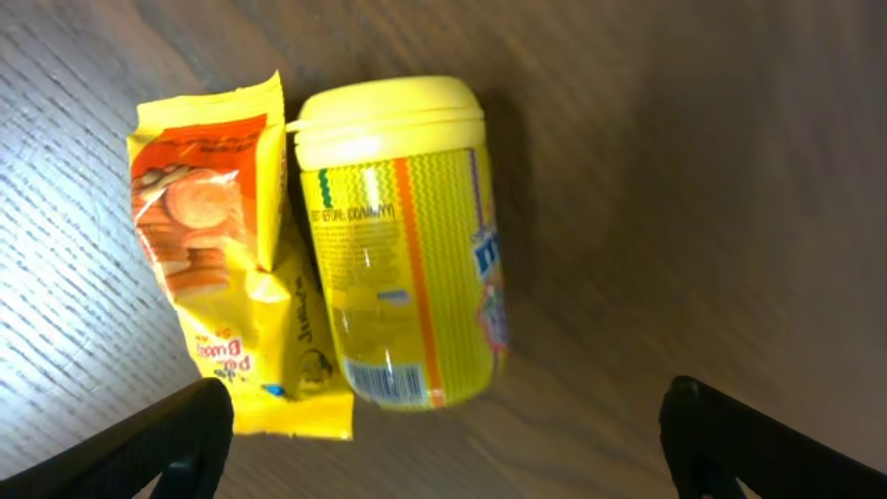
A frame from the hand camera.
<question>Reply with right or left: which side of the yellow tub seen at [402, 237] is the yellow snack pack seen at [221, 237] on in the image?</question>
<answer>left</answer>
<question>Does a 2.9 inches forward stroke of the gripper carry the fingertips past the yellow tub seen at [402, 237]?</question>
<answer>Yes</answer>
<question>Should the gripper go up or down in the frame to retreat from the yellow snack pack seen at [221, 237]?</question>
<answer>down</answer>
